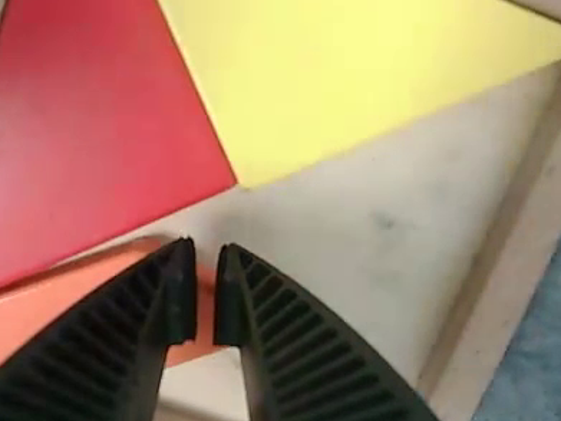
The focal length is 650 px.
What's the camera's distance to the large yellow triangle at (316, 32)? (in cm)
11.6 cm
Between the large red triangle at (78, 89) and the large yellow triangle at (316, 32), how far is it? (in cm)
4.4 cm
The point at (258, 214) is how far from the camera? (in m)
0.133 m
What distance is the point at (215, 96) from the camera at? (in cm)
11.8 cm
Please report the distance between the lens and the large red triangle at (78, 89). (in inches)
4.5 in
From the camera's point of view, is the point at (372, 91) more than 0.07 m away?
yes
